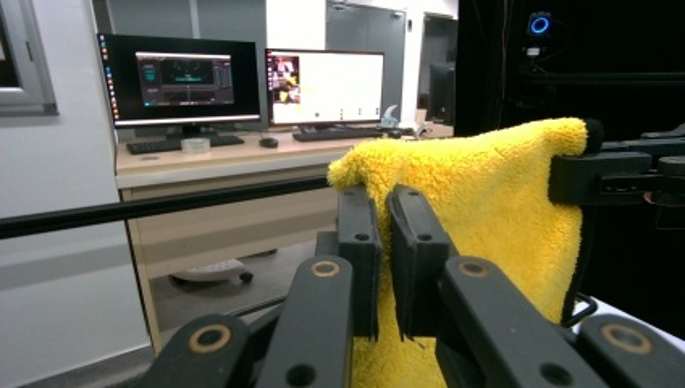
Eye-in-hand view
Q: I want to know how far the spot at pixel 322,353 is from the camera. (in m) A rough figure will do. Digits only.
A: 0.05
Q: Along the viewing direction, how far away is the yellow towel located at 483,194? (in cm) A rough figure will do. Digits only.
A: 16
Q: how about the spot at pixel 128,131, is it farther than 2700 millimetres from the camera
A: Nope
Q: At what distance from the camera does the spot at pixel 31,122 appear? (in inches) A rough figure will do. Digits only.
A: 37
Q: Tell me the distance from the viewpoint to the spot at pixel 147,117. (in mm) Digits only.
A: 1440
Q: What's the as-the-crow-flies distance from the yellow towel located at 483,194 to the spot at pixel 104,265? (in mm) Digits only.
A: 1304
